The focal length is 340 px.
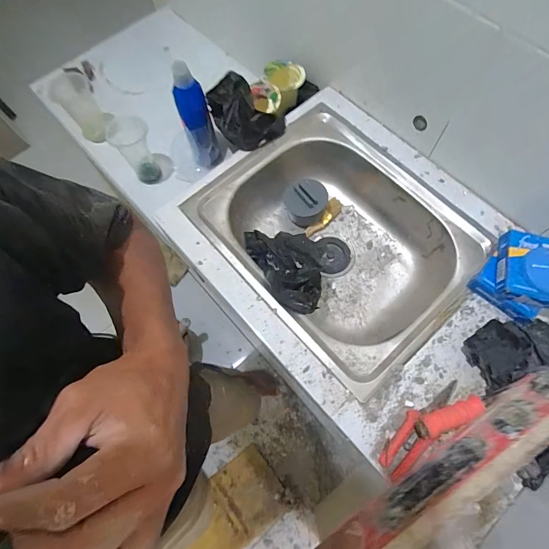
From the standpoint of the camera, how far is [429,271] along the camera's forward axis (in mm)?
710

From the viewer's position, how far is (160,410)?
19.5cm

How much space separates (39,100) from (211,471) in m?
1.35

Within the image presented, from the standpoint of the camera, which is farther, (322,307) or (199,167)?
(199,167)

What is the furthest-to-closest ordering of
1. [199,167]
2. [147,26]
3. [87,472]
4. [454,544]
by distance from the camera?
[147,26]
[199,167]
[454,544]
[87,472]

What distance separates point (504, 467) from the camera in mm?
331

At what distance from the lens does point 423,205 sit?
27.17 inches

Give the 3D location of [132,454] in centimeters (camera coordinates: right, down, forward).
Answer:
(-7.0, 8.9, 16.9)

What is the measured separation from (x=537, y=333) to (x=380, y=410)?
28.0 centimetres

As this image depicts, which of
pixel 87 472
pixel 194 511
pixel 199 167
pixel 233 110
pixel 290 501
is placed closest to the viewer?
pixel 87 472

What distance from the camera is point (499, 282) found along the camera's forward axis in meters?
0.56

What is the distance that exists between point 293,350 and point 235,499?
964 millimetres

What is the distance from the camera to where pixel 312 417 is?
131.2 cm

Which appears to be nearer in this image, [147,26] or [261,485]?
[147,26]

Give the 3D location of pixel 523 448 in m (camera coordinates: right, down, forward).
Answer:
(0.241, 0.168, 0.332)

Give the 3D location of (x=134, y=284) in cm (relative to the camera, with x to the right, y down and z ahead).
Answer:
(-12.3, 0.9, 30.1)

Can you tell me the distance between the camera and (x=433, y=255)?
2.356 ft

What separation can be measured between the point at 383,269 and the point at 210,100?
53.8 cm

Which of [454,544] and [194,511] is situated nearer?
[454,544]

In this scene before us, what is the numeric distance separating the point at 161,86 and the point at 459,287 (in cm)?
92.4

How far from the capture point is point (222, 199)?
0.70 m

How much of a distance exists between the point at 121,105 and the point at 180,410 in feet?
3.57

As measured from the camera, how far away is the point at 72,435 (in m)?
0.18
